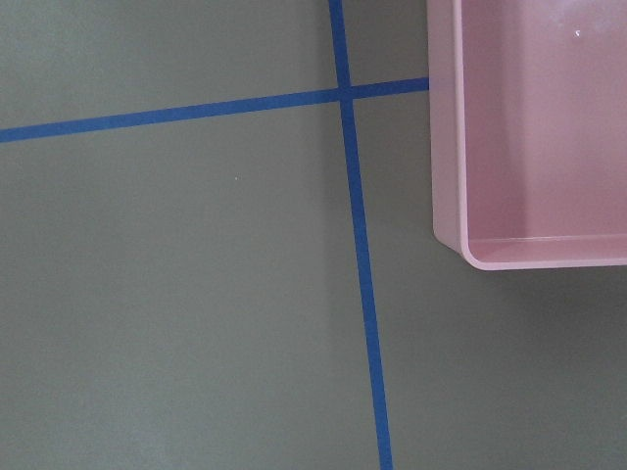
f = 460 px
Q1. Depth estimate for point (442, 275), please. I need it in mm. A rough figure will do. Leave out the unit.
A1. 353

Q2. Calculate the distance from point (442, 275) to point (462, 203). I need it in mm. A rough figure will do. Leave out the unit.
A2. 114

Q3. Depth reading at point (462, 203) in mm? A rough figure will do. Leave out the unit.
A3. 251

Q4. what is distance of point (470, 336) to the camera
I need it in mm. A rough figure will do. Leave out the unit.
A4. 354

Q5. Please report the distance between the lens and point (265, 357). I need it in mm. A rough figure will do. Leave out the unit.
A5. 358

